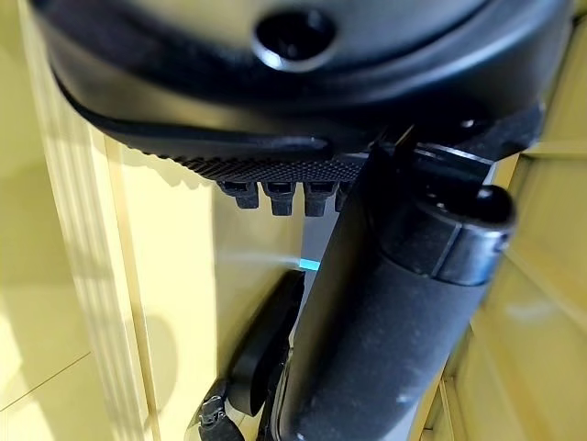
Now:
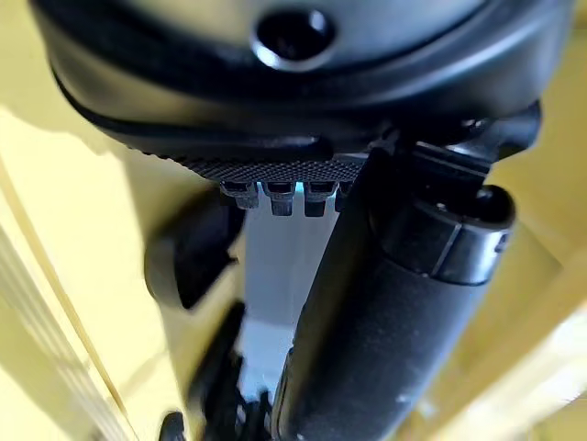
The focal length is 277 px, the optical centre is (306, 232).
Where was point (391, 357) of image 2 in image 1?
on the gripper
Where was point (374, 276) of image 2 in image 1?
on the gripper
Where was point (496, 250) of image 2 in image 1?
on the gripper
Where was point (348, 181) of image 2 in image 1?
on the gripper
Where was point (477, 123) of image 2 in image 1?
on the gripper
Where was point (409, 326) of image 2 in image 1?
on the gripper
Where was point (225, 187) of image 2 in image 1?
on the gripper
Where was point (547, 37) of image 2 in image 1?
on the gripper
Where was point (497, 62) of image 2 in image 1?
on the gripper
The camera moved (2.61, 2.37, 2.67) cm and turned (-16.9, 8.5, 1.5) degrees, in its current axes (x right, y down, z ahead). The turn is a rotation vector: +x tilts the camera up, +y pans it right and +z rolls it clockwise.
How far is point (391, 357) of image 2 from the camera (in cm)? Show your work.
In image 1: it moves with the camera, so can't triangulate
Estimated depth: about 7.2 cm
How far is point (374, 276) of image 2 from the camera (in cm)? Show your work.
In image 1: it moves with the camera, so can't triangulate
Estimated depth: about 6.3 cm
